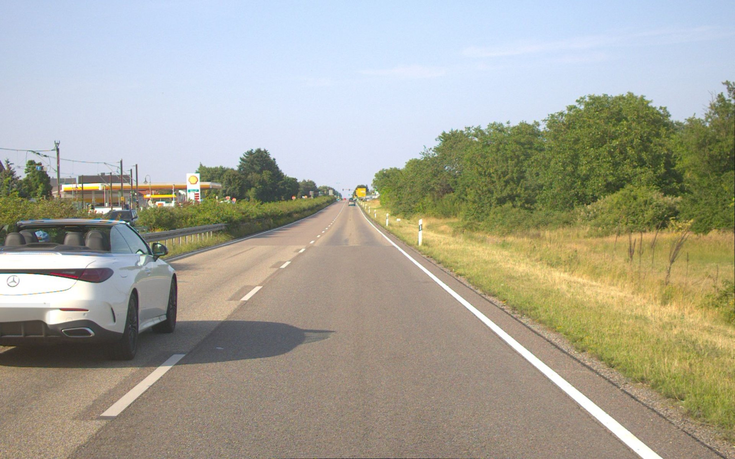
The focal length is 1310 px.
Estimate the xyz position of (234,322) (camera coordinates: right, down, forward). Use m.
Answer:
(-1.71, 1.26, 17.07)

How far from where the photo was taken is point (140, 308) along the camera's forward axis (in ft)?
41.7

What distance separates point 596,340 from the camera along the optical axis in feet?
49.1

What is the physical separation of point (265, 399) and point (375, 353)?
3.25 meters

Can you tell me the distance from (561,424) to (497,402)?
97 centimetres

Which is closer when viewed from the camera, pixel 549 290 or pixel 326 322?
pixel 326 322

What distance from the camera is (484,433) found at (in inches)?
351

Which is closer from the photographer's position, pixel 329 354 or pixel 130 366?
pixel 130 366

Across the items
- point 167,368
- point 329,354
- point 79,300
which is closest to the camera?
point 79,300

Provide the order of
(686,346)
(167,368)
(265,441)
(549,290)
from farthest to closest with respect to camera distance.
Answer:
1. (549,290)
2. (686,346)
3. (167,368)
4. (265,441)

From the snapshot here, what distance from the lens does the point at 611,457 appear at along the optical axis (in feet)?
26.4

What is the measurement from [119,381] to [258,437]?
9.88 ft

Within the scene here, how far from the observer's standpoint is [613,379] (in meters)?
11.8

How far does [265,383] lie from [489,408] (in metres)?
2.20

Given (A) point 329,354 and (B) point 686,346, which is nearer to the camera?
(A) point 329,354

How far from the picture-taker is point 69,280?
10980 millimetres

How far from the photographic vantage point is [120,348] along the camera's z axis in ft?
38.2

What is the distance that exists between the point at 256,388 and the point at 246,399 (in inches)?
21.7

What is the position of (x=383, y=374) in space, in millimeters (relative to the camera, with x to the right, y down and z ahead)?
(168, 1354, 11930)

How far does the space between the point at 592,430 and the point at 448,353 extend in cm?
464

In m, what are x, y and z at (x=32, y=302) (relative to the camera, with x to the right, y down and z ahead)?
(-2.73, 0.63, 10.75)

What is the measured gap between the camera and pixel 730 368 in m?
12.6

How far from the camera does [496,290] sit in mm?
23968
